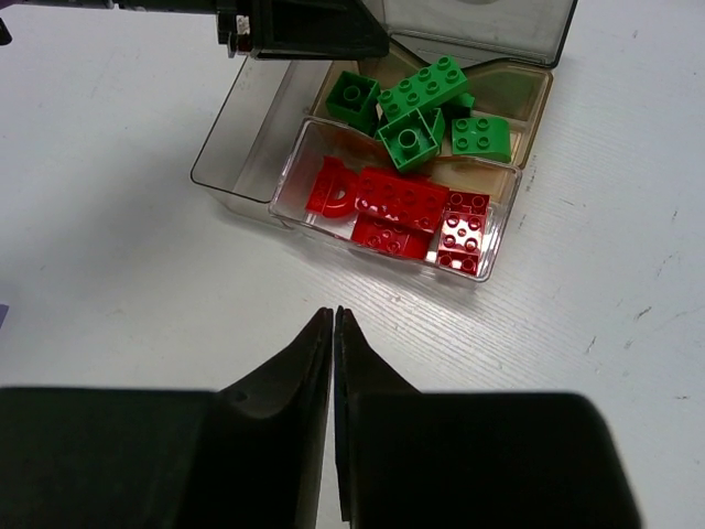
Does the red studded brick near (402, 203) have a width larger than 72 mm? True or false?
False.

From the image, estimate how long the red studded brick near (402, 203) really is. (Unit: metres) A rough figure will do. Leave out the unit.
0.07

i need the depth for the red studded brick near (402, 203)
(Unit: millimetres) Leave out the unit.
311

